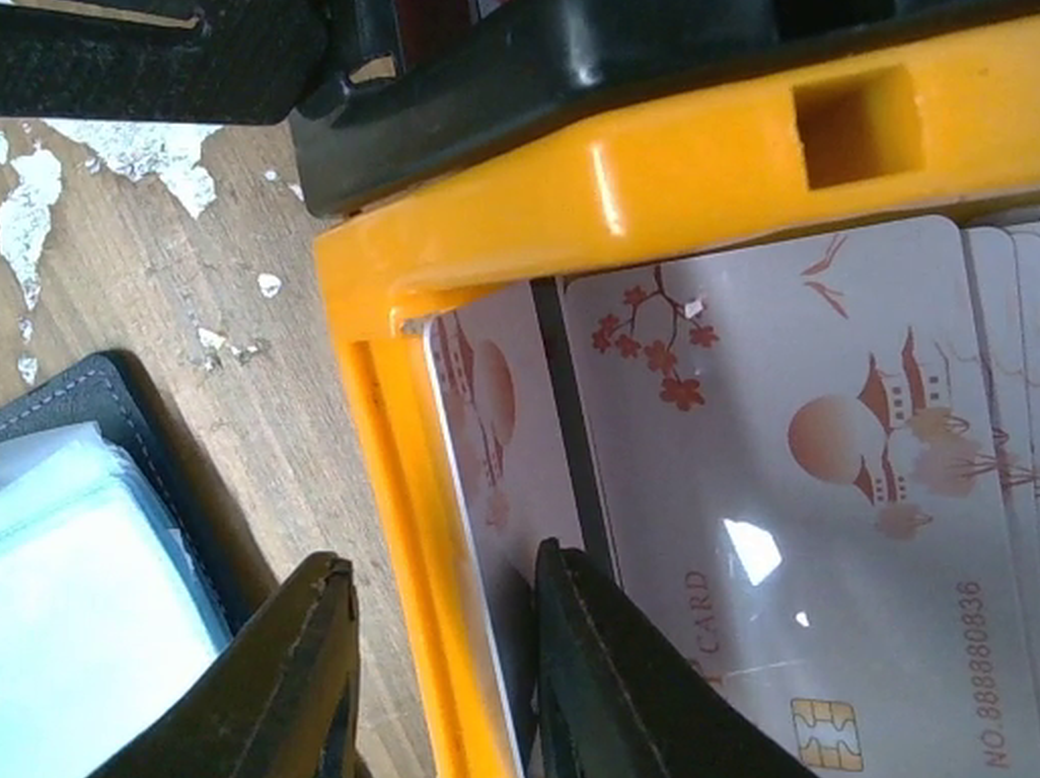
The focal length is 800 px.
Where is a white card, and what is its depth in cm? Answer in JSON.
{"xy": [785, 394], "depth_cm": 10.9}
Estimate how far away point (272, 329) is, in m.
0.146
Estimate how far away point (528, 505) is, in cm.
9.7
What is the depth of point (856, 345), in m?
0.106
